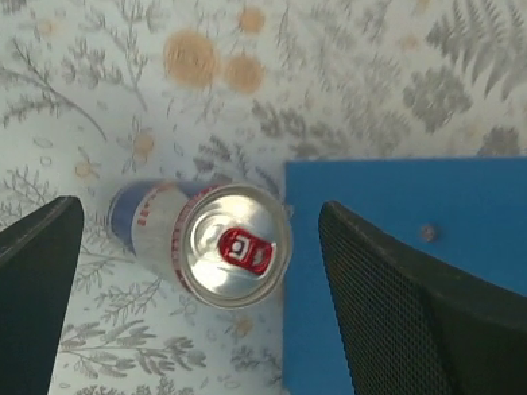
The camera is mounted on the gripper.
(1) What's the can's width? Use m. Roughly is fine.
Solution: 0.05 m.
